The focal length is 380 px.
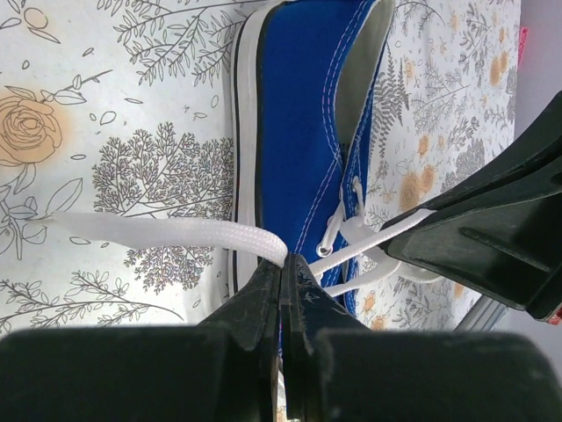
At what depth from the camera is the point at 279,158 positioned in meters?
0.200

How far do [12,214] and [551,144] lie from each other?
0.236 m

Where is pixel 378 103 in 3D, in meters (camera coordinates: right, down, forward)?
(0.085, -0.094, 0.327)

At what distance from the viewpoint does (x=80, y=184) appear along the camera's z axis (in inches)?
6.66

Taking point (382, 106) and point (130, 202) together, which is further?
point (382, 106)

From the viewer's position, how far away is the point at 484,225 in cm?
17.0

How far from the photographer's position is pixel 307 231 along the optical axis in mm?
207

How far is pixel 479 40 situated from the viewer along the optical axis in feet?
1.543

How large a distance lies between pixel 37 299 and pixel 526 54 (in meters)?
0.735

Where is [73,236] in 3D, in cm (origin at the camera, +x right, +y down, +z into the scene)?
(-9.2, 1.1, 17.0)

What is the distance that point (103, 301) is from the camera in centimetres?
18.2

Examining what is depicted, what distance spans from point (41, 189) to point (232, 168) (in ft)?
0.325

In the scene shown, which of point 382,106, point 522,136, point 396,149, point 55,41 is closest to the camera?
point 55,41

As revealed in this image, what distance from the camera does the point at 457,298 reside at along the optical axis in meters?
0.529

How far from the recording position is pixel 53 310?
0.549ft

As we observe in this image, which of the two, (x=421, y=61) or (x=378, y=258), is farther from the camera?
(x=421, y=61)

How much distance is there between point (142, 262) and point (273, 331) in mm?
138
